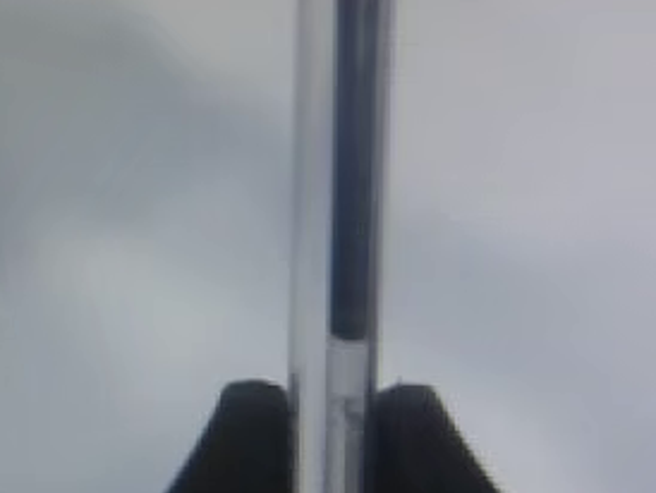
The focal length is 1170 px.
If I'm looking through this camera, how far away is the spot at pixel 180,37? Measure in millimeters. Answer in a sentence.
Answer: The spot at pixel 180,37 sits 432 millimeters from the camera.
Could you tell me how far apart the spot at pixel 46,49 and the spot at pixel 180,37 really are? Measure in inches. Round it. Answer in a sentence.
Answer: The distance separating the spot at pixel 46,49 and the spot at pixel 180,37 is roughly 2 inches.
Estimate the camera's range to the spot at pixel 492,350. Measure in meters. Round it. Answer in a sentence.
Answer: The spot at pixel 492,350 lies at roughly 0.44 meters from the camera.
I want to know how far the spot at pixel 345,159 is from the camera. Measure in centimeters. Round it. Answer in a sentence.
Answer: Relative to the camera, the spot at pixel 345,159 sits at a depth of 10 centimeters.
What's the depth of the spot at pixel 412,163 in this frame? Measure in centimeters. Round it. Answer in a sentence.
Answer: From the lens, the spot at pixel 412,163 is about 45 centimeters away.
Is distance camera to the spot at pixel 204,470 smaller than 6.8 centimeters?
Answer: nope
